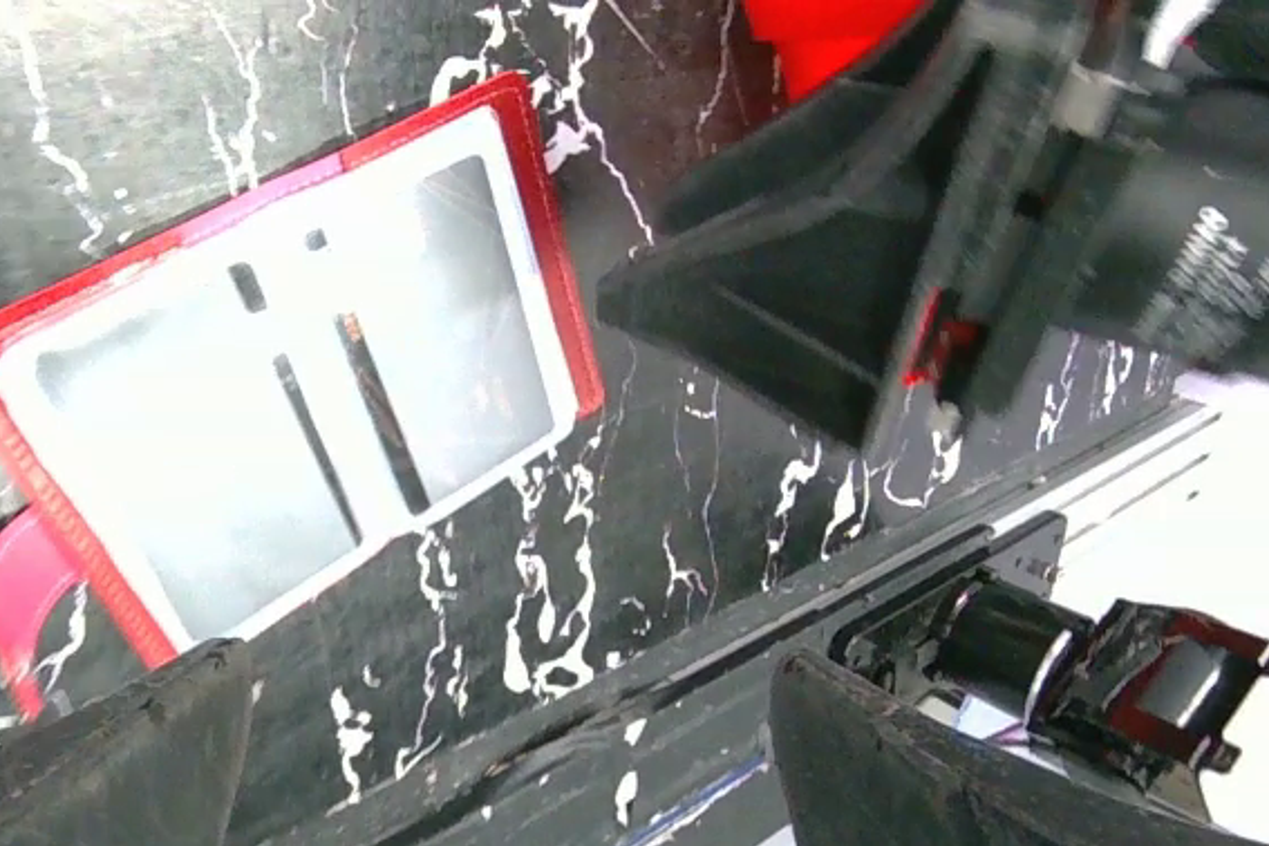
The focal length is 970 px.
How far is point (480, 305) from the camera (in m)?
0.277
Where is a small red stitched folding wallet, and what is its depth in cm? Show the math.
Pixel: (251, 397)
Opposite edges: (3, 531), (566, 261)
Apparent size = sqrt((566 - 3)^2 + (531 - 261)^2) = 624 px
Physical size: about 16.9 cm
Distance = focal length * physical size / apparent size = 970 * 16.9 / 624 = 26.3 cm
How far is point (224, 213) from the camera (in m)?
0.225
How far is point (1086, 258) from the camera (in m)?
0.179
